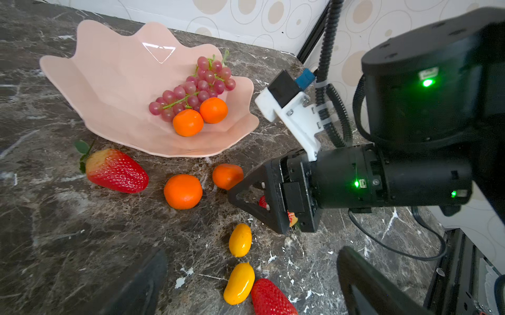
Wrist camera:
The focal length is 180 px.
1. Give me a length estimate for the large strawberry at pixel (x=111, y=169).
3.1 inches.
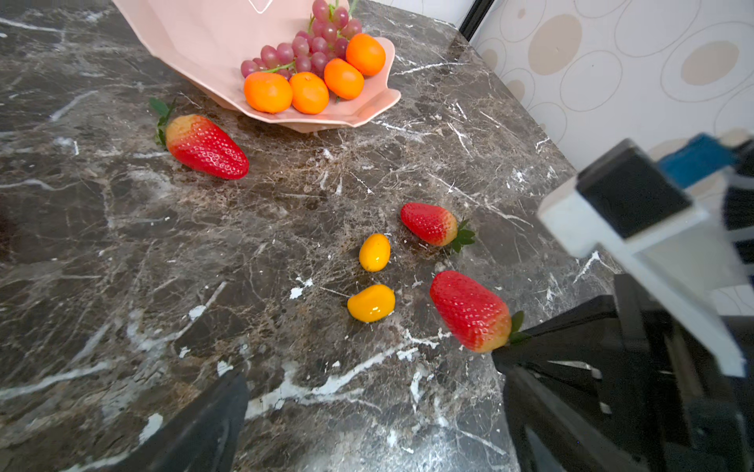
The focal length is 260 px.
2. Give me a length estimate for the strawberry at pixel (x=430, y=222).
3.1 inches.
